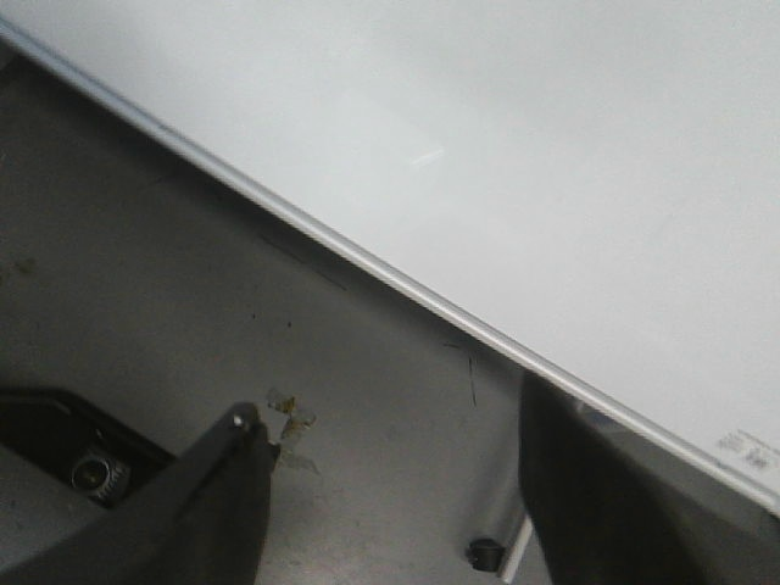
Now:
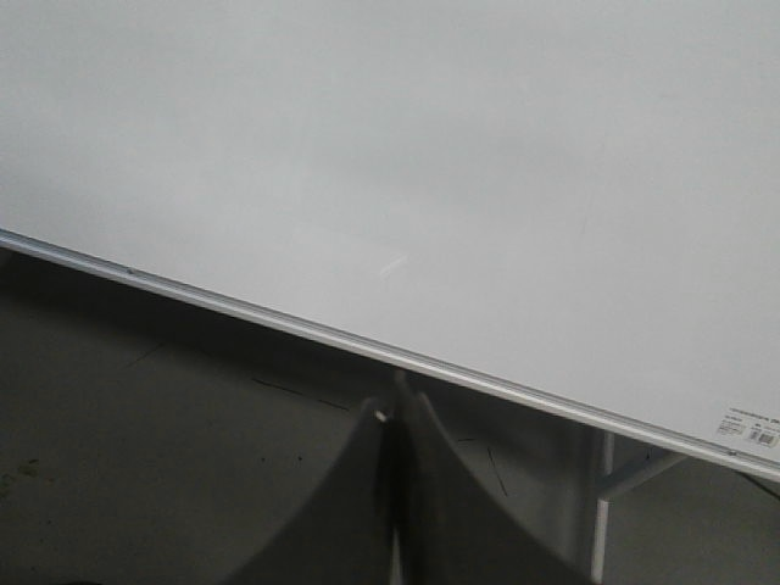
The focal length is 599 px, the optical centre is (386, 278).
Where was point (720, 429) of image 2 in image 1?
[719, 443]
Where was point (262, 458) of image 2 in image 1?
[253, 315]
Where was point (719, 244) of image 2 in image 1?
out of view
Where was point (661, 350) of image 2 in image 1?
[691, 358]
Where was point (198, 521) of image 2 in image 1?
[181, 357]
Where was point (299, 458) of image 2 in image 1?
[288, 323]
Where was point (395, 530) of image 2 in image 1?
on the gripper
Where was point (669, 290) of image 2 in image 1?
[725, 306]
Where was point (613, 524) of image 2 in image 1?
hidden
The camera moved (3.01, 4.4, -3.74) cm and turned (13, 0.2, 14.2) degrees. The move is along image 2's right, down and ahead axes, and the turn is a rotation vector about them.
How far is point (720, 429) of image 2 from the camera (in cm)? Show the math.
Same point in image 1: (719, 443)
Lens distortion: small
Corrected for the turn = (719, 443) rotated by (-13, -0.2, -14.2) degrees = (792, 502)
Disparity in y = 502 - 429 = 73 px
Pixels from centre = 502 - 278 = 224 px
Depth = (focal length * move down - pixels from centre * move ahead) / disparity = (599 * 4.4 - 224 * (-3.74)) / 73 = (2635.6 - (-837.76)) / 73 = 3473.36 / 73 = 47.6 cm
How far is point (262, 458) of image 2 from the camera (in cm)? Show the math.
Same point in image 1: (253, 315)
Lens distortion: small
Corrected for the turn = (253, 315) rotated by (-13, -0.2, -14.2) degrees = (276, 489)
Disparity in y = 489 - 458 = 31 px
Pixels from centre = 489 - 278 = 211 px
Depth = (focal length * move down - pixels from centre * move ahead) / disparity = (599 * 4.4 - 211 * (-3.74)) / 31 = (2635.6 - (-789.14)) / 31 = 3424.74 / 31 = 110.5 cm
